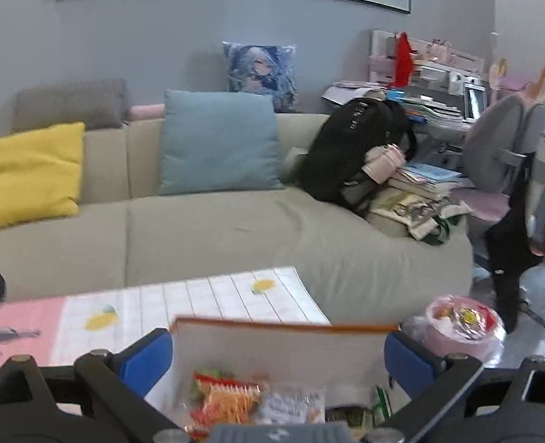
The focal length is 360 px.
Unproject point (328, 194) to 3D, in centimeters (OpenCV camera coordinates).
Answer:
(18.7, -9.1, 119.6)

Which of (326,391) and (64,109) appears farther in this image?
(64,109)

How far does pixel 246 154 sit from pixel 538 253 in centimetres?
115.6

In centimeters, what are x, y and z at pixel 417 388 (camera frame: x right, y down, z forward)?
(4.4, 4.9, 9.4)

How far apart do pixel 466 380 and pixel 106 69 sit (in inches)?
63.88

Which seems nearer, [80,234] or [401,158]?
[80,234]

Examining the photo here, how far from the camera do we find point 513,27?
5.482 ft

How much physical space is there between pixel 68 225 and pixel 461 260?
1211 mm

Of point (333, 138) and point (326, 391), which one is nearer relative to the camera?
point (326, 391)

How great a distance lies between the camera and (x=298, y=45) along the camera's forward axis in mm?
1546

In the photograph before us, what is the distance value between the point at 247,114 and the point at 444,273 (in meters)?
0.896

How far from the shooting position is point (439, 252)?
99.4cm

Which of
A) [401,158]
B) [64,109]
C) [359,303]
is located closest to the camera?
[359,303]

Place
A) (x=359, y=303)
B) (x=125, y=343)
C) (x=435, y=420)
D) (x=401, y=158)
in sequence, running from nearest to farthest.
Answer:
1. (x=435, y=420)
2. (x=125, y=343)
3. (x=359, y=303)
4. (x=401, y=158)

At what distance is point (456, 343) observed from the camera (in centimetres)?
79.6

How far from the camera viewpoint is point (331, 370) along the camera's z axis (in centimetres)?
45.6

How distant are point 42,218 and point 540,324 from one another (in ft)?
6.595

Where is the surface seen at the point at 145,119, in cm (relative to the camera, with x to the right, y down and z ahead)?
(-52.7, -43.0, 140.4)

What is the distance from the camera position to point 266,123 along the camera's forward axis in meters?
1.353

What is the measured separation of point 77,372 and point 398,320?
1.018m

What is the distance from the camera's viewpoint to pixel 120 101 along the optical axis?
1.340 meters

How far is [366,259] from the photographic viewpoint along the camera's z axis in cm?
93.3

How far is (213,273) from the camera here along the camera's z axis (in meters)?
0.789
